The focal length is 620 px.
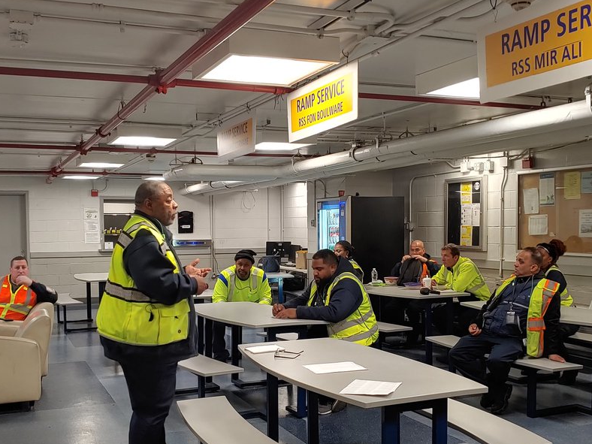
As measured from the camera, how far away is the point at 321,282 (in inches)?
202

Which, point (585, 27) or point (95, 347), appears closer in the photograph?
point (585, 27)

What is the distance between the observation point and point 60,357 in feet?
23.0

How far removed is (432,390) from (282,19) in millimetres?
2405

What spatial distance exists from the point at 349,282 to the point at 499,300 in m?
1.43

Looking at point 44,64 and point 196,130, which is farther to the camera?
point 196,130

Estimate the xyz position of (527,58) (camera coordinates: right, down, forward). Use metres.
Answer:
(1.06, -0.75, 2.95)

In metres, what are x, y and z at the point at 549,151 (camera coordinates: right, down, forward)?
(3.02, -0.84, 7.58)

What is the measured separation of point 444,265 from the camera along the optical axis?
7.63m

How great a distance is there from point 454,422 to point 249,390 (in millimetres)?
2759

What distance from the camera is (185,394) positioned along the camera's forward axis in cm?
540

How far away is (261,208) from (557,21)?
467 inches

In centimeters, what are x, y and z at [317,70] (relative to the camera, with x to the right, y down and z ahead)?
(13, -91, 379)

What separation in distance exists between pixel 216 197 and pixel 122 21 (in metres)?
10.5

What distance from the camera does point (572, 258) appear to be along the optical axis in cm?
714

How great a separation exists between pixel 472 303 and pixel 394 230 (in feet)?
10.8

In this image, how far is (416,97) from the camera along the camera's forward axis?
5777 mm

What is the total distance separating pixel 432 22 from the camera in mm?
3840

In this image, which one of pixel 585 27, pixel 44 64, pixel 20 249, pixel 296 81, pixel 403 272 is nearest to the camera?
pixel 585 27

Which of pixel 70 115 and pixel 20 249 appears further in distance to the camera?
pixel 20 249

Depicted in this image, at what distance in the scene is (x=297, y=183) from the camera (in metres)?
13.8

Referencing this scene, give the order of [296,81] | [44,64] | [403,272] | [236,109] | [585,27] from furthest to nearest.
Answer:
[403,272] > [236,109] > [44,64] > [296,81] > [585,27]

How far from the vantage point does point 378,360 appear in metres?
3.44
